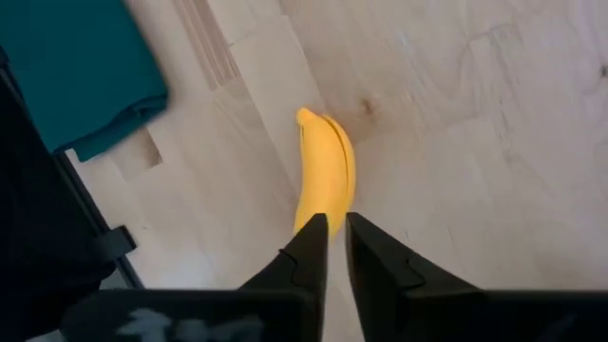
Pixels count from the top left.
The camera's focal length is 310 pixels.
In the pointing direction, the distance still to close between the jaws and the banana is 9.7 cm.
